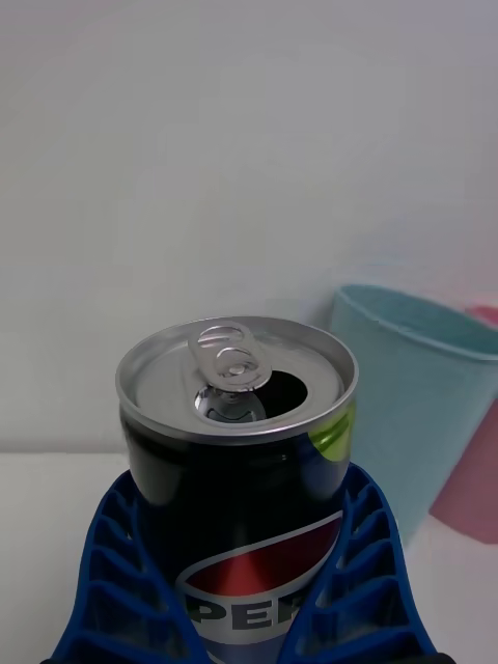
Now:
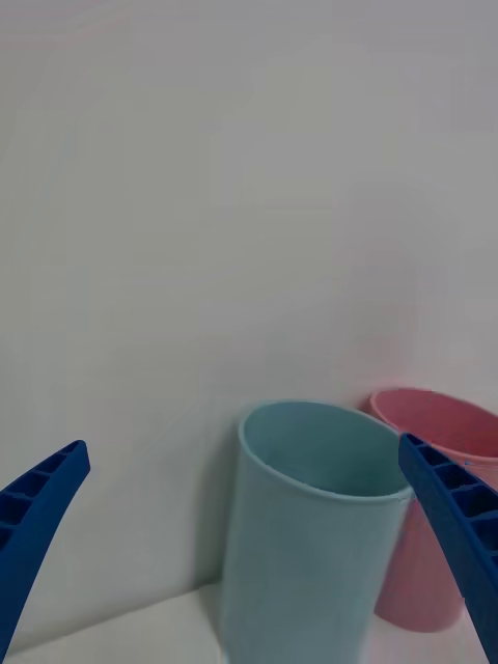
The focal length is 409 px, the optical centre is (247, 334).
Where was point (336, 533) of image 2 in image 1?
[424, 388]
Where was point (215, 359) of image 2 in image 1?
[324, 226]
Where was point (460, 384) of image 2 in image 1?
out of view
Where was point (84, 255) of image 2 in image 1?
[226, 88]
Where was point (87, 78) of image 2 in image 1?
out of view
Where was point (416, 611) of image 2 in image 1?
[478, 520]
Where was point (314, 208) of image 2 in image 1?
[454, 82]
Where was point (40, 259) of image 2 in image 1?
[188, 83]
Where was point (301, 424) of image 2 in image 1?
[393, 316]
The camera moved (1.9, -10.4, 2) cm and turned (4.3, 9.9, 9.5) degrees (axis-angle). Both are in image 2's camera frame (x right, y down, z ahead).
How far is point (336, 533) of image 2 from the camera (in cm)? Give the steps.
Match in image 1: (424, 388)
Lens distortion: small
Corrected for the turn = (424, 388) rotated by (-4.3, -9.9, -9.5) degrees = (355, 392)
Shift in y = 392 - 533 = -141 px
Pixels from centre = 392 - 334 = 58 px
Depth = (focal length × move down - pixels from centre × move ahead) / shift = (409 × (-10.4) - 58 × 2) / (-141) = (-4253.6 - 116) / (-141) = -4369.6 / (-141) = 31.0 cm
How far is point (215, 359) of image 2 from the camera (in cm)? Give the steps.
Match in image 1: (324, 226)
Lens distortion: small
Corrected for the turn = (324, 226) rotated by (-4.3, -9.9, -9.5) degrees = (236, 254)
Shift in y = 254 - 359 = -105 px
Pixels from centre = 254 - 334 = -80 px
Depth = (focal length × move down - pixels from centre × move ahead) / shift = (409 × (-10.4) - (-80) × 2) / (-105) = (-4253.6 - (-160)) / (-105) = -4093.6 / (-105) = 39.0 cm
